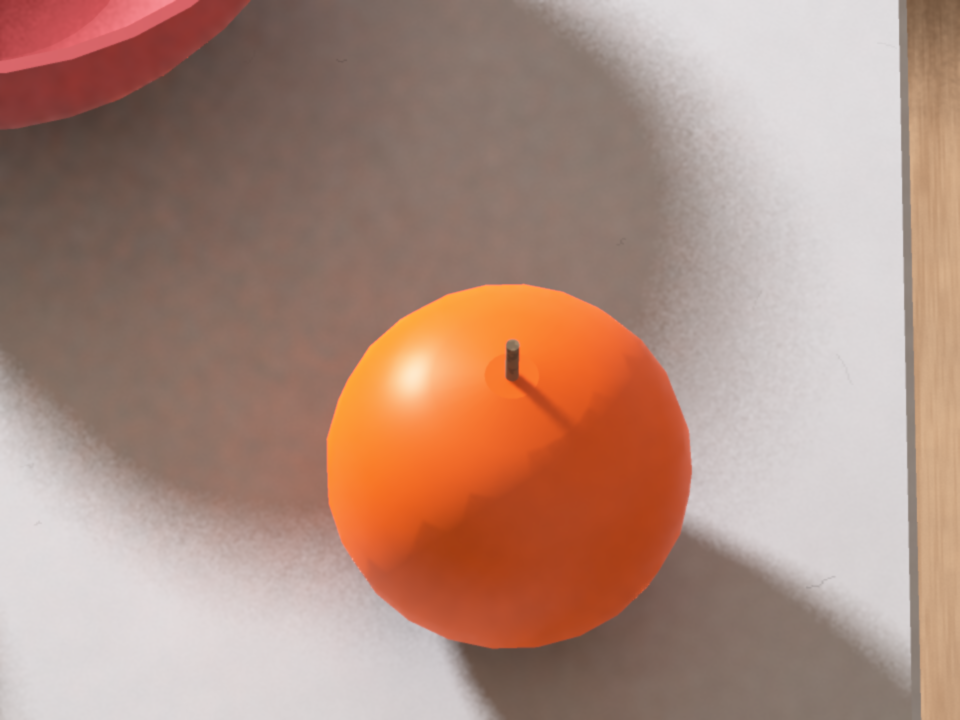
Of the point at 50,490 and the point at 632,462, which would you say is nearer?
the point at 632,462

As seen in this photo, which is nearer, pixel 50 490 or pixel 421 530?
pixel 421 530

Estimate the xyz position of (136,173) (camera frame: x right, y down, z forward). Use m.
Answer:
(-0.071, -0.039, 0.759)

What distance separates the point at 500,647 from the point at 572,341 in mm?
59

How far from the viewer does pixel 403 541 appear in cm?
65.9

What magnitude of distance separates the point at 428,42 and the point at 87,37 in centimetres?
7.2

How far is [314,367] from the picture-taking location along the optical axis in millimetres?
733

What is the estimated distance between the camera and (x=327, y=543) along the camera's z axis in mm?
711

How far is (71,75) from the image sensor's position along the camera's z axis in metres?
0.709

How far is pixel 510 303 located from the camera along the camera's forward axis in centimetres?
67.2

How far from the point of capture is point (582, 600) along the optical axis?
2.177ft

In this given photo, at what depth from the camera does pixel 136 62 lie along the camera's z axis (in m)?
0.716

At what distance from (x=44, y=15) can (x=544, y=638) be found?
192 mm

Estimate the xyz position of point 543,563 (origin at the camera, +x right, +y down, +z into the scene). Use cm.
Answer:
(1.1, 3.6, 65.5)

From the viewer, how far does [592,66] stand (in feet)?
2.543

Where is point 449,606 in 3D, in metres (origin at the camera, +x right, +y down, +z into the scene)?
(-0.006, 0.045, 0.663)

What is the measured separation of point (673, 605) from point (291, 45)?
0.510 feet

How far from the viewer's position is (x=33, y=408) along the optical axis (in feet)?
2.386

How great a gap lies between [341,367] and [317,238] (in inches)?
1.25

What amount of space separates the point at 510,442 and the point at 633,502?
0.026 meters
